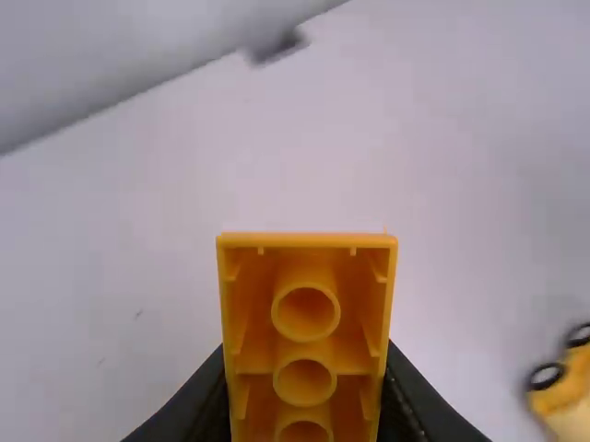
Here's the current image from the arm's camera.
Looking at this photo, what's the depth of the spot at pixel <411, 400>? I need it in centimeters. 6.1 centimeters
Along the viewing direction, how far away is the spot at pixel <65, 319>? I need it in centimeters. 25.5 centimeters
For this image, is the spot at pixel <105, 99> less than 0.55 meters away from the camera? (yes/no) yes
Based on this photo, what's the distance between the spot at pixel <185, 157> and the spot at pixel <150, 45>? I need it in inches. 4.5 inches
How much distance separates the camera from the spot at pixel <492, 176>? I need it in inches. 12.7 inches
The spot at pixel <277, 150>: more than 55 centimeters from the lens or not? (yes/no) no
